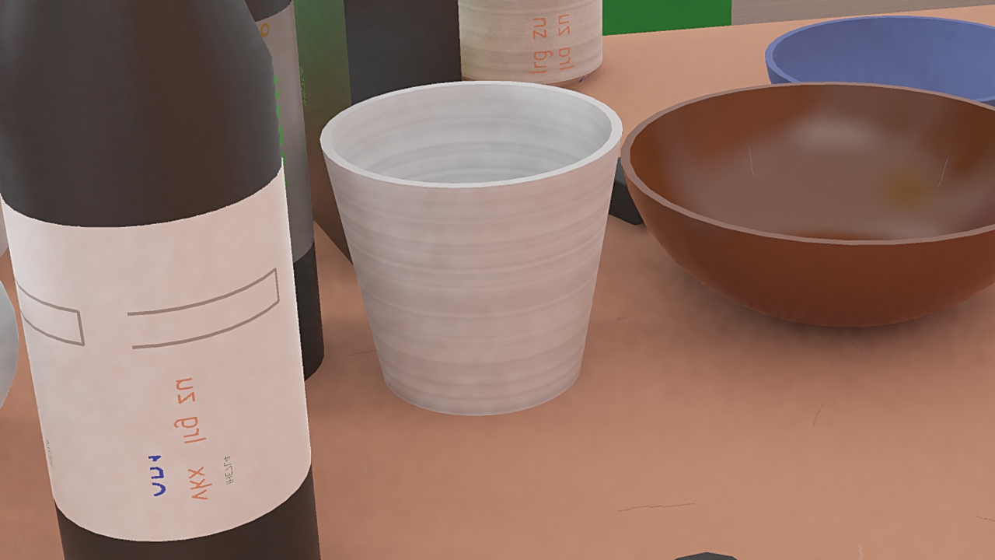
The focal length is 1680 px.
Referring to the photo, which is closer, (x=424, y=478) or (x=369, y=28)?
(x=424, y=478)

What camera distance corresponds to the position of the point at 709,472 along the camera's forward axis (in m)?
0.460

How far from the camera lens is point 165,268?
0.342 m

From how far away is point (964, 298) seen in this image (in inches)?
20.22

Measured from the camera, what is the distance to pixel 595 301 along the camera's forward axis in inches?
21.97

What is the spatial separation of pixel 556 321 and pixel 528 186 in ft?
0.164

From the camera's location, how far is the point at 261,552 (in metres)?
0.380

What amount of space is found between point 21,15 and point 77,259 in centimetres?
5.0

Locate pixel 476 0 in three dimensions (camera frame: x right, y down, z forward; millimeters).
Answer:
(-9, -121, 731)

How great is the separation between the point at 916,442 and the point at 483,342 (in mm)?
124

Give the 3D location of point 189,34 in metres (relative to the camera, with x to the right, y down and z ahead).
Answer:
(-0.061, -0.048, 0.331)

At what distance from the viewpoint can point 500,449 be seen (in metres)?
0.475

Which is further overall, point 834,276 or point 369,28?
point 369,28

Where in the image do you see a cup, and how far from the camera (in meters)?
[476,252], 0.459 meters

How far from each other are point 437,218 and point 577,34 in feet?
0.994

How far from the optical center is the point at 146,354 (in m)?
0.349

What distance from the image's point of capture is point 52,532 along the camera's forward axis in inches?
17.53

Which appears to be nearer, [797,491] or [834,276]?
[797,491]
